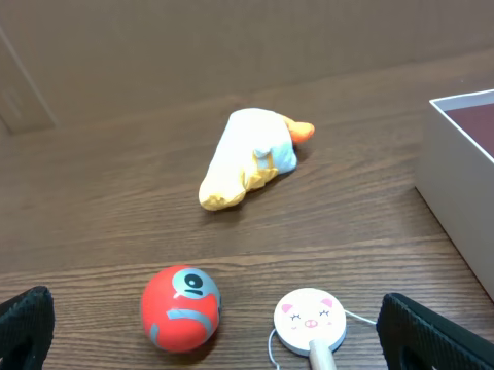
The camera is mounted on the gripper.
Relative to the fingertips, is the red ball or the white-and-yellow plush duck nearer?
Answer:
Looking at the red ball and the white-and-yellow plush duck, the one closer to the robot's fingers is the red ball.
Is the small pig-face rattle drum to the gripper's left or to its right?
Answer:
The small pig-face rattle drum lies to the gripper's right.
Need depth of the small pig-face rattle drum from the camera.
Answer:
In camera coordinates, the small pig-face rattle drum has a depth of 23.6 centimetres.
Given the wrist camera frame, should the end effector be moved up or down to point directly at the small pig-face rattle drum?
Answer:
Pointing the TCP at the small pig-face rattle drum means moving it in the image down.
